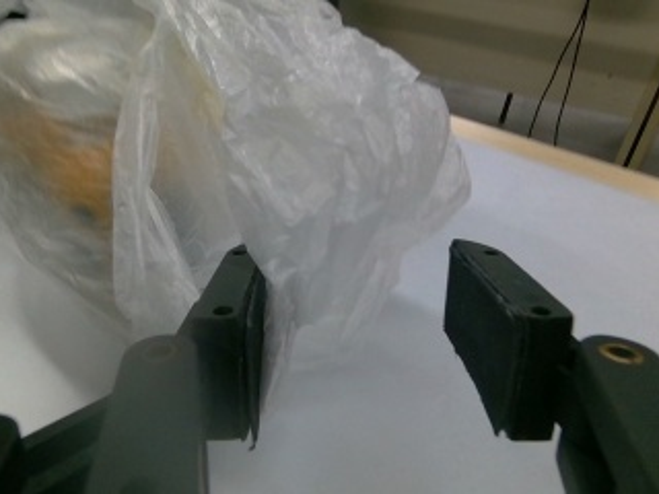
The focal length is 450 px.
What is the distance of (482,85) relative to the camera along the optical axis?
1.52 m

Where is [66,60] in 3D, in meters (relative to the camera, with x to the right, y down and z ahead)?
(-0.108, -0.077, 0.180)

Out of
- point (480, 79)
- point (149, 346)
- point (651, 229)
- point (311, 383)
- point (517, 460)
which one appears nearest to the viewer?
point (149, 346)

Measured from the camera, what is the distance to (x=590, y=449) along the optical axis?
6.4 centimetres

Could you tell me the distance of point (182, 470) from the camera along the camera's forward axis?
0.05m

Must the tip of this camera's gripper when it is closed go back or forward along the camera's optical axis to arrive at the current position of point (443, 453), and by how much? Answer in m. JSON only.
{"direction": "forward", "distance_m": 0.100}

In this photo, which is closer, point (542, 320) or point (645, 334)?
point (542, 320)

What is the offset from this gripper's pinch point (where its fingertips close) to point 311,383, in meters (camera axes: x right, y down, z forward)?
(-0.016, 0.069, 0.133)

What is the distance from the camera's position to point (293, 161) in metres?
0.12

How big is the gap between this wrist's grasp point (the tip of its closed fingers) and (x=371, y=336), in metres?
0.16

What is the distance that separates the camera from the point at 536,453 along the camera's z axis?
21.1 centimetres

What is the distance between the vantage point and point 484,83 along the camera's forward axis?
4.968ft

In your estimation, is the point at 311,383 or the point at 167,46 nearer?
the point at 167,46

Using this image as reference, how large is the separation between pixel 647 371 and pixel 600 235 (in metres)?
0.30

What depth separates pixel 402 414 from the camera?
0.23 metres

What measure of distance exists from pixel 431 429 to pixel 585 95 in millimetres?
1439

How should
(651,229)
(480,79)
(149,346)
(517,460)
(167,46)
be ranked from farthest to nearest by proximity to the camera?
(480,79)
(651,229)
(517,460)
(167,46)
(149,346)

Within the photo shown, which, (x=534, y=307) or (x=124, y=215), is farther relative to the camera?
(x=124, y=215)

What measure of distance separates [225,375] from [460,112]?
206.8 cm

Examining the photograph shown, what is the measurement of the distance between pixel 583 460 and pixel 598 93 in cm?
154.2

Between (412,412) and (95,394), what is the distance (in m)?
0.17

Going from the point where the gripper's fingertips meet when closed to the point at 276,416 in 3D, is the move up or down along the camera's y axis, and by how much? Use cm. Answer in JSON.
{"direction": "down", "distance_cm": 8.2}

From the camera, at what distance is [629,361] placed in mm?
66

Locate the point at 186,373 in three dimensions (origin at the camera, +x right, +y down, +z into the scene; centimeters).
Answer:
(-2.0, 1.7, 6.1)

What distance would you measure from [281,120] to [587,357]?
0.09 m

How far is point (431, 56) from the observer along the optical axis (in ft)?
5.20

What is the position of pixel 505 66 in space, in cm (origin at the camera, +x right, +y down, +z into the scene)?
(56.5, -57.9, 144.1)
